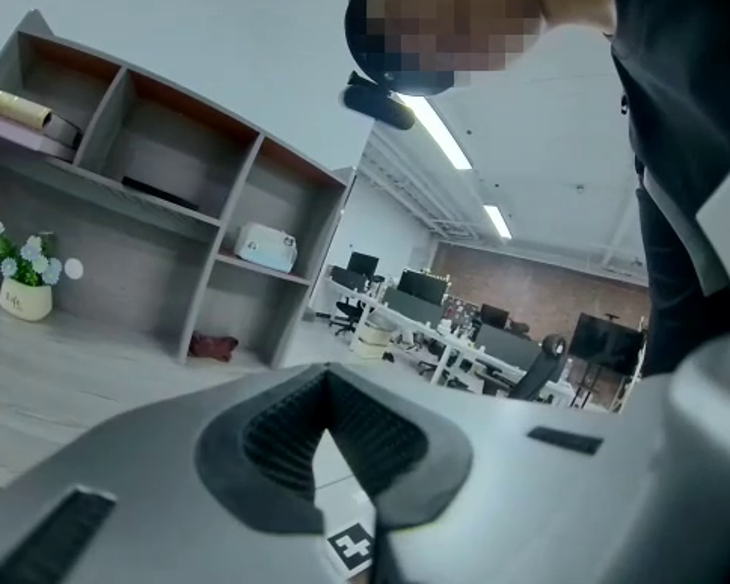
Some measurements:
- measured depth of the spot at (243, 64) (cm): 32.5
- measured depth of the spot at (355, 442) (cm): 9.3
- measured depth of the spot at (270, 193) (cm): 49.7
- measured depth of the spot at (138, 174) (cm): 28.2
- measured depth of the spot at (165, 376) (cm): 33.7
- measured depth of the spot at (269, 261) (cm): 47.5
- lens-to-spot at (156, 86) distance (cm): 19.7
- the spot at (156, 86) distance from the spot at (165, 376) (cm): 56.3
